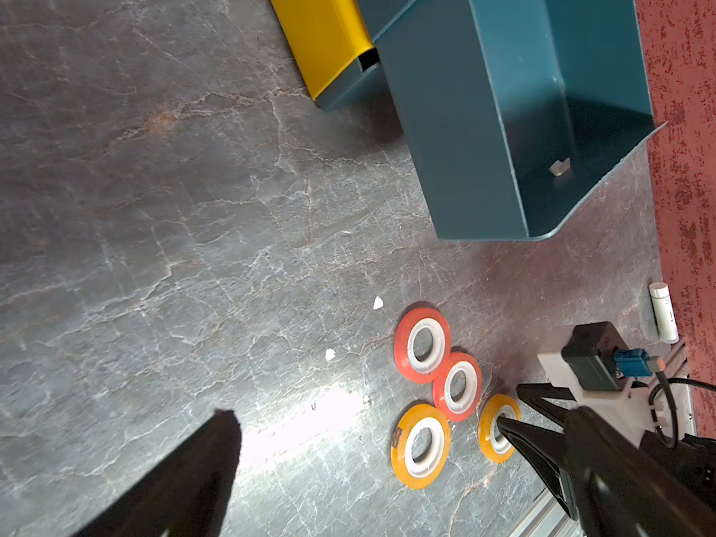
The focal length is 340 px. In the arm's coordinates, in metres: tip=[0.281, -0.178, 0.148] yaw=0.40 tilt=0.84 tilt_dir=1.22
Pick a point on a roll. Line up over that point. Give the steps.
Roll: at (414, 471)
Going straight down, the gripper lands at: (265, 344)
Offset right in the picture ≈ 0.112 m
Offset up in the picture ≈ -0.102 m
Picture right, in the arm's axes = (cos(yaw), sin(yaw)) = (cos(0.40), sin(0.40)) = (0.921, 0.389)
Picture up, in the arm's axes = (-sin(yaw), cos(yaw)) = (-0.389, 0.921)
Move = offset right · picture right + offset up · picture up = 0.112 · (0.921, 0.389) + (-0.102) · (-0.389, 0.921) = (0.143, -0.050) m
New position = tip + move = (0.281, -0.178) + (0.143, -0.050) = (0.424, -0.228) m
Length of the move = √(0.143² + (-0.050)²) = 0.151 m
Already lined up (within 0.02 m)? 0.151 ≥ 0.02, so no
